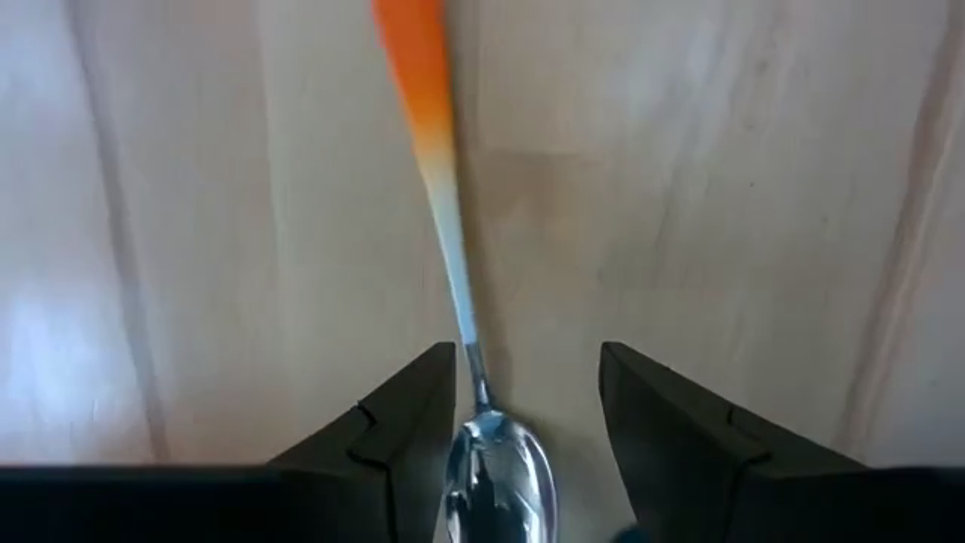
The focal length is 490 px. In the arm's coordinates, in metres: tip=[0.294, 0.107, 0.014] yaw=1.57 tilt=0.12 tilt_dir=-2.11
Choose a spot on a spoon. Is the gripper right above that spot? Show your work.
Spoon: at (451, 258)
Going straight down, the gripper lands at: (534, 319)
Offset right in the picture ~ -0.022 m
Offset up in the picture ~ 0.018 m
Picture right, in the arm's axes = (cos(yaw), sin(yaw)) = (cos(1.57), sin(1.57)) = (0.001, 1.000)
Picture up, in the arm's axes = (-sin(yaw), cos(yaw)) = (-1.000, 0.001)
Move = offset right * picture right + offset up * picture up = -0.022 * (0.001, 1.000) + 0.018 * (-1.000, 0.001) = (-0.018, -0.022) m
New position = tip + move = (0.294, 0.107) + (-0.018, -0.022) = (0.276, 0.085) m
Distance to move = sqrt((-0.018)**2 + (-0.022)**2) = 0.028 m
Lined up (within 0.02 m)? 0.028 >= 0.02, so no
